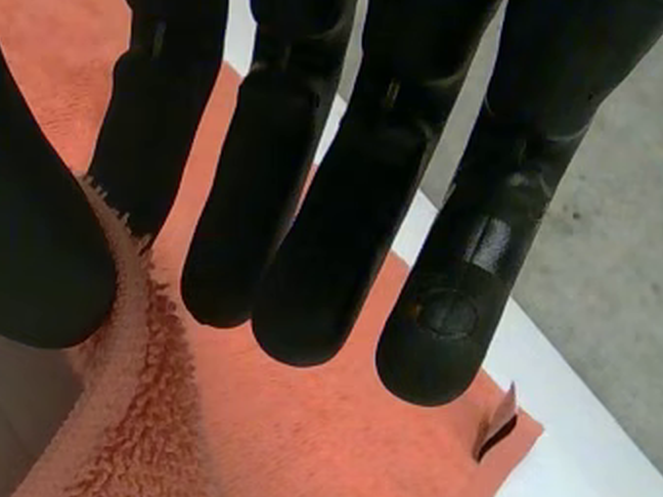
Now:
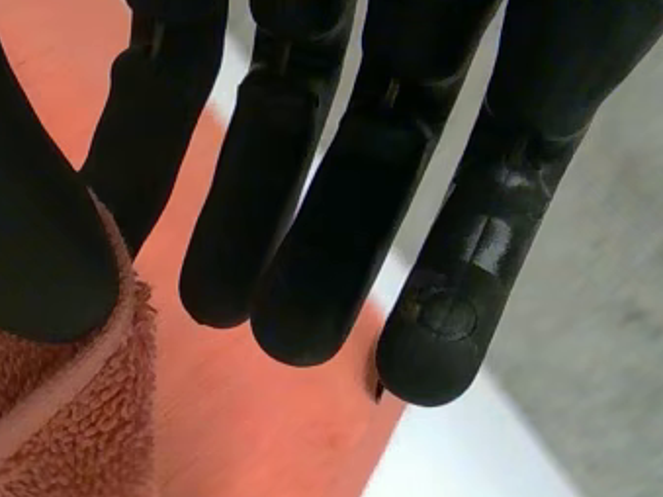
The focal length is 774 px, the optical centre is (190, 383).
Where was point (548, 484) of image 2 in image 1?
out of view
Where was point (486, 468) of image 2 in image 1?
out of view
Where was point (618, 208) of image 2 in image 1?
out of view
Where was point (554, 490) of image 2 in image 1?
out of view
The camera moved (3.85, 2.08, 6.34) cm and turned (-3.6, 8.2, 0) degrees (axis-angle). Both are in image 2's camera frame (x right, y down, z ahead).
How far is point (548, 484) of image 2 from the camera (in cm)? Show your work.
In image 1: out of view, so can't triangulate
Estimated depth: about 54.4 cm
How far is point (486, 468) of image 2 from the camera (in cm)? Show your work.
In image 1: out of view, so can't triangulate
Estimated depth: about 46.0 cm
